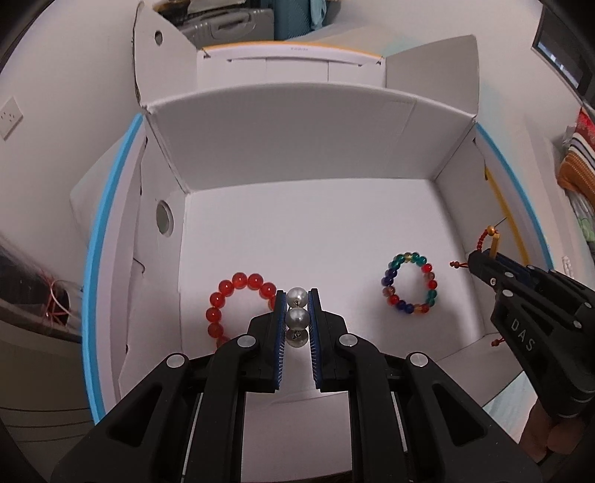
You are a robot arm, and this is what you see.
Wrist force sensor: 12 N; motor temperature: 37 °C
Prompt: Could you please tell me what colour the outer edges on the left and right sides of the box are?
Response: Light blue

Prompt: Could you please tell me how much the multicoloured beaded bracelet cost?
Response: I'm sorry, but I can't tell the bracelet's price from a photo.

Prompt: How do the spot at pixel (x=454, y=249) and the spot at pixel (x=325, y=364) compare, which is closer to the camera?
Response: Of the spot at pixel (x=325, y=364) and the spot at pixel (x=454, y=249), the one nearer the lens is the spot at pixel (x=325, y=364).

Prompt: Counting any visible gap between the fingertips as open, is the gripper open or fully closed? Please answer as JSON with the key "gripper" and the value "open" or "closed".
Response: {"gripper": "open"}

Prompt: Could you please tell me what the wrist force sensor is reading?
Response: The wrist force sensor is reading 12 N.

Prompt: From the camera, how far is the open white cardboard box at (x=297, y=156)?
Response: The range from the camera to the open white cardboard box at (x=297, y=156) is 21.8 centimetres.

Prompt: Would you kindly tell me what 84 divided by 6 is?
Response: 14

